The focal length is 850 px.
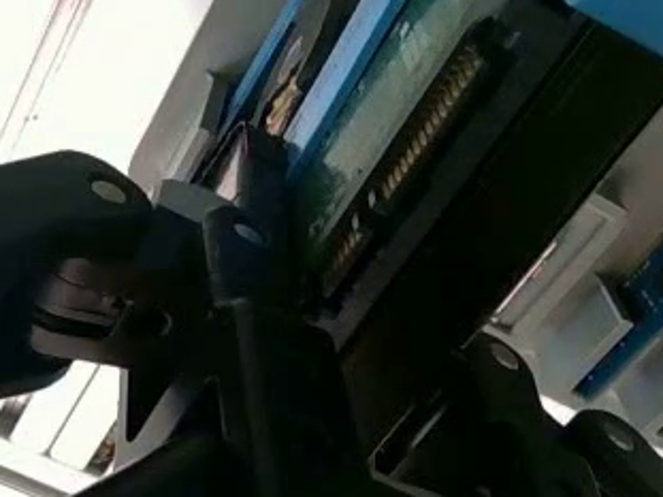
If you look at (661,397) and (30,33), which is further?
(661,397)

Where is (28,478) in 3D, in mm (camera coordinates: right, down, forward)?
(-123, 94, 333)

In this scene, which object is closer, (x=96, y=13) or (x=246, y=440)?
(x=246, y=440)

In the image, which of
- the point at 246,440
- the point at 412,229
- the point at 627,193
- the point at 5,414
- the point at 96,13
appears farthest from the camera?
the point at 5,414

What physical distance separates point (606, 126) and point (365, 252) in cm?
3.3

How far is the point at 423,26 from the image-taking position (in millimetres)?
118

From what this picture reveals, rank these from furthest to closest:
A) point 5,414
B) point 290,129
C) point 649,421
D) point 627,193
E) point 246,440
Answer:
point 5,414 → point 649,421 → point 627,193 → point 290,129 → point 246,440

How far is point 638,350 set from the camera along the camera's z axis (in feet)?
0.867

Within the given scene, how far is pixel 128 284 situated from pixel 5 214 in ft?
0.061

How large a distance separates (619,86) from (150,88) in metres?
0.183

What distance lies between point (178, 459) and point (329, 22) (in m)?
0.111

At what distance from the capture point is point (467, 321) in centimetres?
10.8

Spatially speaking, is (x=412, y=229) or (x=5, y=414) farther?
(x=5, y=414)

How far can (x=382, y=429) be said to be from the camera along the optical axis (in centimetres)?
11.7

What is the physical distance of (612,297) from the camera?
27.2cm

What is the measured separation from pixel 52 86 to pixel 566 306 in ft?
0.579

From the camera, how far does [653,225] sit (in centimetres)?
27.1

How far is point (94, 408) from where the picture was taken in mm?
315

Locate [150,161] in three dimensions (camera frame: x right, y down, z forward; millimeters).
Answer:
(-56, -27, 258)

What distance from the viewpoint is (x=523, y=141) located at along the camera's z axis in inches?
3.83

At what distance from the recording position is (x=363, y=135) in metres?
0.124

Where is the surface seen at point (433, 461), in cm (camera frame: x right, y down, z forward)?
(1.4, 2.9, 11.7)
